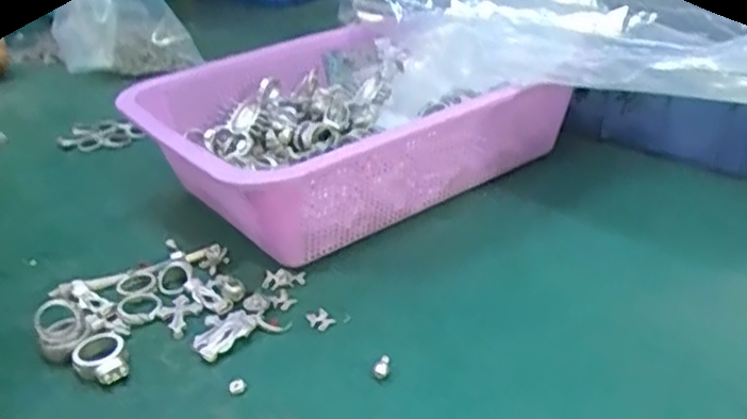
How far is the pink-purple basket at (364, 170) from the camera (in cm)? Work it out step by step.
Opposite edges: (191, 193), (570, 88)
Real span ≈ 29.0 cm
Span in the image = √((570 − 191)² + (193 − 88)²) = 393 px
Focal length ≈ 690 px
Distance from the camera = focal length × real span / span in the image = 690 × 29.0 / 393 = 50.9 cm
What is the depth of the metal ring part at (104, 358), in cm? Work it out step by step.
Opposite edges: (71, 358), (128, 358)
Real span ≈ 3.0 cm
Span in the image = 128 − 71 = 57 px
Distance from the camera = focal length × real span / span in the image = 690 × 3.0 / 57 = 36.3 cm
